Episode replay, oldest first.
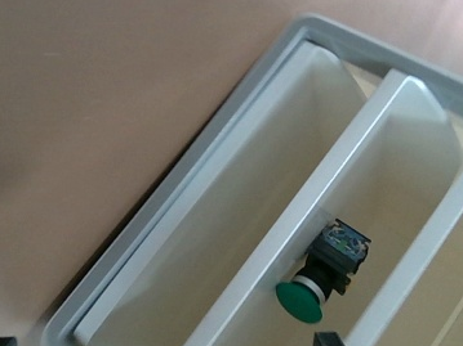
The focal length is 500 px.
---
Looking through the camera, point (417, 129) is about 0.343 m away.
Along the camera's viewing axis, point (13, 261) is 0.258 m out.
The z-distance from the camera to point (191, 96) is 0.303 m.
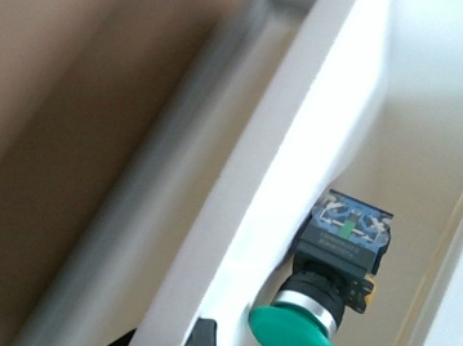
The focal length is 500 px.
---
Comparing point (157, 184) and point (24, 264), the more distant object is point (157, 184).
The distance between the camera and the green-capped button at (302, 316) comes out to 0.202 m.
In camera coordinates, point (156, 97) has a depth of 0.239 m.
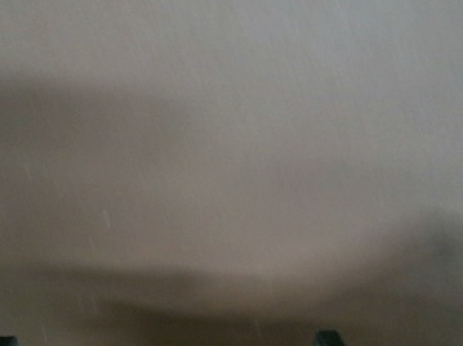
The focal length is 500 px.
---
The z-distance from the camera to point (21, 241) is 0.178 m.
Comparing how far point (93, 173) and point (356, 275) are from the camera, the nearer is point (93, 173).
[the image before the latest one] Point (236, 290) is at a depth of 0.185 m.
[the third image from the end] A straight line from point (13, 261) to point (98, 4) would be 0.143 m long.
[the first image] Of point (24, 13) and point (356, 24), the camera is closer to point (24, 13).
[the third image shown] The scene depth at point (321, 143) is 0.192 m.
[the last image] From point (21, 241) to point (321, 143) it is 0.117 m.
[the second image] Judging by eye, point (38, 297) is 0.226 m from the camera.
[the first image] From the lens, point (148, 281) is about 0.326 m away.
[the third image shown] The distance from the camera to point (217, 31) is 0.173 m.
